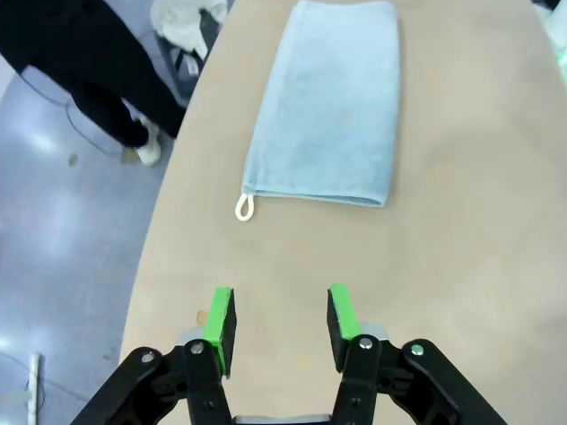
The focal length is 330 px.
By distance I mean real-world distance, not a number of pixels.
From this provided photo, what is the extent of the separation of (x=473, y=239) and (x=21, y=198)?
2330 millimetres

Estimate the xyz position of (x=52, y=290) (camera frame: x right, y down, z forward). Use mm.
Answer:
(-1226, 412, 1385)

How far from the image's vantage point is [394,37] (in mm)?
416

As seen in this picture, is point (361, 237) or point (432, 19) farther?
point (432, 19)

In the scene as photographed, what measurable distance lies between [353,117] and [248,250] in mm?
210

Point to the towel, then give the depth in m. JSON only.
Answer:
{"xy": [327, 104], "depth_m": 0.404}

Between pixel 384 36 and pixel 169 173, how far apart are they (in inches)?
14.66

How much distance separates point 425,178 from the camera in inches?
14.01

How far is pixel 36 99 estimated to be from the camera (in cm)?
192.3

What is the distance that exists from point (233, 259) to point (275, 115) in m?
0.192

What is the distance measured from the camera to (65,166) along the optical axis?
5.316ft

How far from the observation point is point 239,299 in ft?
1.136

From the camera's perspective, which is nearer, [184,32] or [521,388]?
[521,388]

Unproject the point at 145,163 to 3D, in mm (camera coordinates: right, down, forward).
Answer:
(-674, -241, 1487)

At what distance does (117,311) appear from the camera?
1.296 metres

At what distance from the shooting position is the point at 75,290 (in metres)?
1.362

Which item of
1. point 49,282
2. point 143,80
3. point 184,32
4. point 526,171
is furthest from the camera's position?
point 49,282

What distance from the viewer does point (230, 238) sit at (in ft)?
1.215
